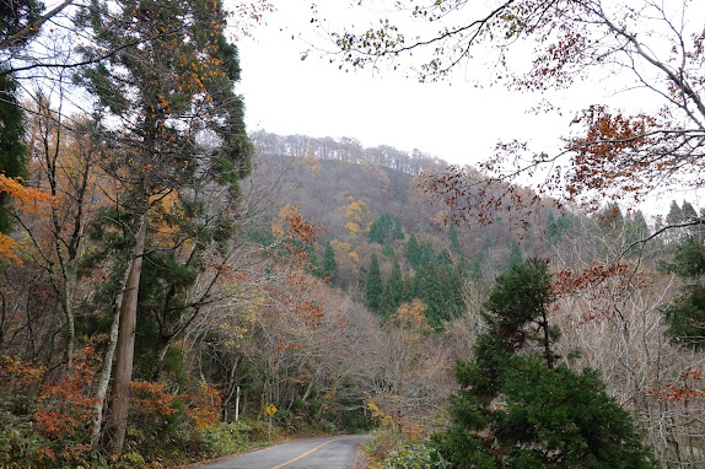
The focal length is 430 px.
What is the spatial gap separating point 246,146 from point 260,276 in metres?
4.17

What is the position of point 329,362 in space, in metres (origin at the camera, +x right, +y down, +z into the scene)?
(-1.80, 10.36, 34.60)

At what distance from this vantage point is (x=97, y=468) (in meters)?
9.39

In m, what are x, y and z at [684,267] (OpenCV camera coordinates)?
(9.81, 0.96, 12.41)

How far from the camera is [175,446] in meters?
12.9

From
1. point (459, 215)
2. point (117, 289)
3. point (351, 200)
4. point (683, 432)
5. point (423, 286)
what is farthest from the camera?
point (351, 200)

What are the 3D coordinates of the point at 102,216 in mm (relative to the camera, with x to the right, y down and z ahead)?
(-6877, -486, 12065)

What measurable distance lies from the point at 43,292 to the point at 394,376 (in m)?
22.1

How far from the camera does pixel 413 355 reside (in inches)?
1282

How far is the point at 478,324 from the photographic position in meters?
23.0

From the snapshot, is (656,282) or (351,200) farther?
(351,200)

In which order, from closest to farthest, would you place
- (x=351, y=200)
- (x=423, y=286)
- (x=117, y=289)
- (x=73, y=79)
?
(x=73, y=79)
(x=117, y=289)
(x=423, y=286)
(x=351, y=200)

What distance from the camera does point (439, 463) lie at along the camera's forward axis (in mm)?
7037

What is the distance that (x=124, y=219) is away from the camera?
12396 mm

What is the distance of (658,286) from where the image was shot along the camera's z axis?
19071 millimetres

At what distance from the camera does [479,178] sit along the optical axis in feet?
21.1

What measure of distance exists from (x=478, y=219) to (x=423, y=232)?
190 ft

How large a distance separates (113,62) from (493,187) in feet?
26.5

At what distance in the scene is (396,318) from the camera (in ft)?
134

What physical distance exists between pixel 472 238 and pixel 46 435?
85.2 ft

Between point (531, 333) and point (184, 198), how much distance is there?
1046 cm

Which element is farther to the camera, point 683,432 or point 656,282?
point 656,282

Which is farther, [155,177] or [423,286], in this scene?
[423,286]
